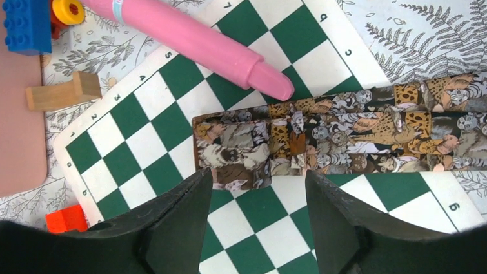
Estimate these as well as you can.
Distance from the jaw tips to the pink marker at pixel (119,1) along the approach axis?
About 0.166 m.
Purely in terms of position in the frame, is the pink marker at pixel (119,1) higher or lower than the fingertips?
The pink marker at pixel (119,1) is higher in the frame.
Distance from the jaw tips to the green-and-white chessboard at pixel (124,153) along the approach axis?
About 0.096 m.
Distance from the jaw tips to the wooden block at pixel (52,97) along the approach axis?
About 0.147 m.
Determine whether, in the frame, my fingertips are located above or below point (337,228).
In the frame, the fingertips are above point (337,228).
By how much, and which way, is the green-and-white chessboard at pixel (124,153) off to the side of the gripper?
0.141 m to the left, more or less.
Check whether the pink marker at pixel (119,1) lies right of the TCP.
No
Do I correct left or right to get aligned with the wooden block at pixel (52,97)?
It's left for the wooden block at pixel (52,97).
